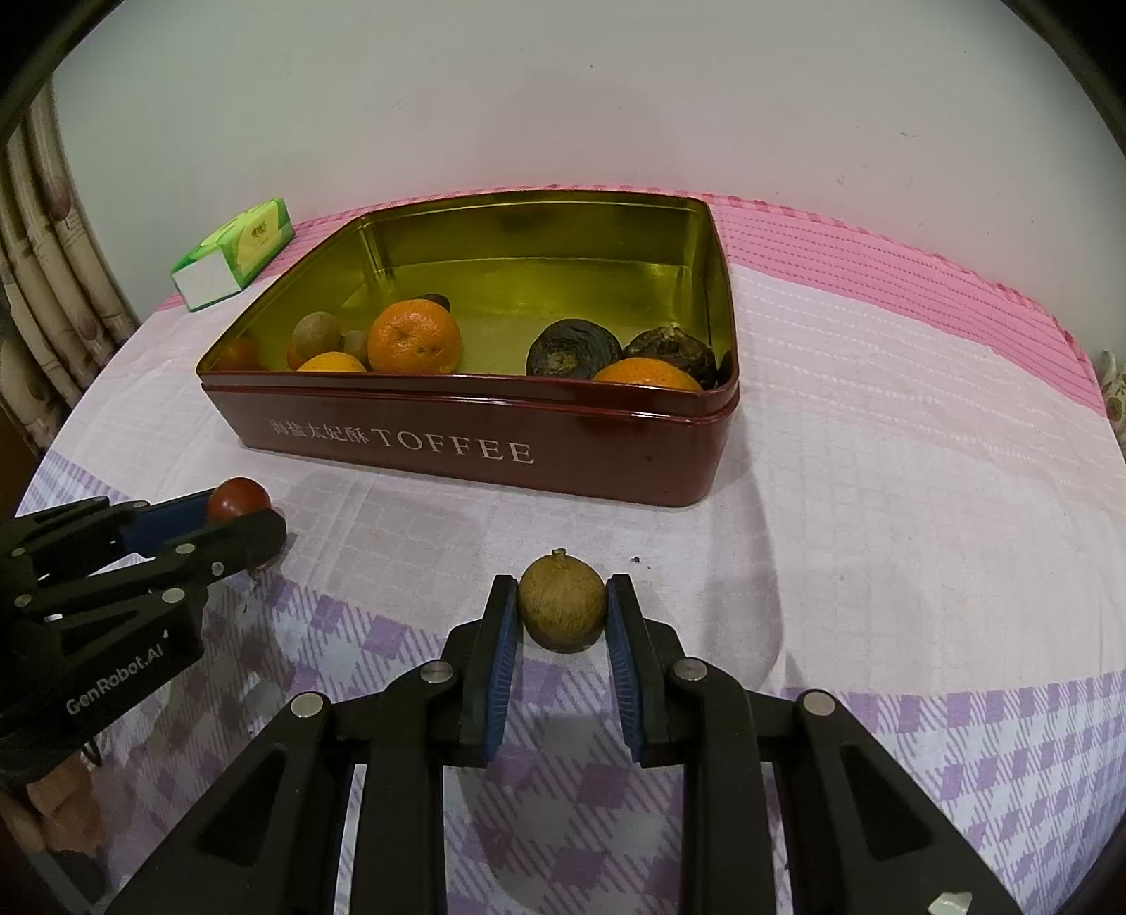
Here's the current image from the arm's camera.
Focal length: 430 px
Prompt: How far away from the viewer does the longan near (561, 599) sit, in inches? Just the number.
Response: 4

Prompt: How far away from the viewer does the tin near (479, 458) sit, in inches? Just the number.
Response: 6

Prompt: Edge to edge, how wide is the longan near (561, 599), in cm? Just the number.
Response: 3

